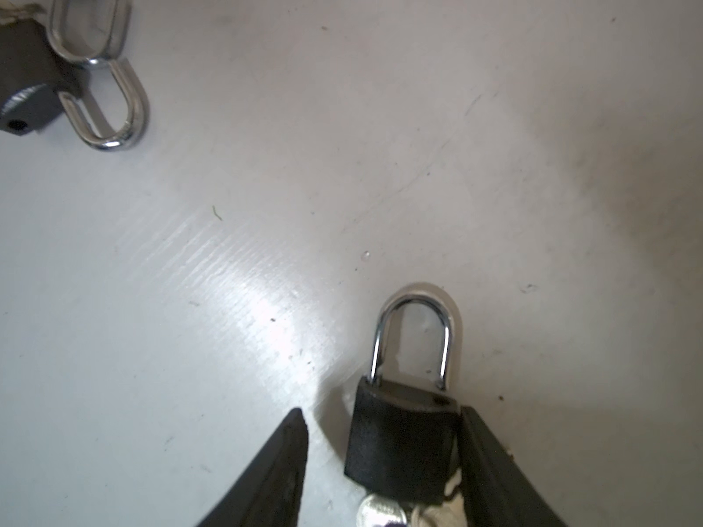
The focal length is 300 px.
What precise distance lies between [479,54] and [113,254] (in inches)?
6.06

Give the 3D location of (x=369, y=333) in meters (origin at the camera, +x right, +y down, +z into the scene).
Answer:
(0.007, 0.023, 0.104)

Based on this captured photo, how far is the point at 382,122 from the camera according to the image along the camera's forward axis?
3.97 inches

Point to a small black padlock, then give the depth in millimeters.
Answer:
(400, 438), 90 millimeters

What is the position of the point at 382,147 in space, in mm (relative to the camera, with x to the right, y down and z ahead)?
(11, -38, 101)

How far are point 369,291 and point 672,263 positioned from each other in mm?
95

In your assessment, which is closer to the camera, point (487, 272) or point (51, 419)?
point (487, 272)

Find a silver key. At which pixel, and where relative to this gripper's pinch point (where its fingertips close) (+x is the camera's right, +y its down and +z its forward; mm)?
(379,510), offset (0, 30, 6)

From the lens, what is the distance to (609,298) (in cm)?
8.5

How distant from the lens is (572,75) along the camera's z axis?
0.086 meters

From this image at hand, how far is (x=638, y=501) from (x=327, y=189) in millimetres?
138

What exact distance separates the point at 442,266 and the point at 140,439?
13.3 centimetres

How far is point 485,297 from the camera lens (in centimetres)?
9.4

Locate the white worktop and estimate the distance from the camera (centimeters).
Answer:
(544, 182), 8.9 centimeters

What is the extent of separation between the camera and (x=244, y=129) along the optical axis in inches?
4.47

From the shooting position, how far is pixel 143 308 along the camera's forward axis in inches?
4.95

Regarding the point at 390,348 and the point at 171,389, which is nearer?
the point at 390,348

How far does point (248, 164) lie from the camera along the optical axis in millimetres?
113

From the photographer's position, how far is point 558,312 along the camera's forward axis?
0.089 metres
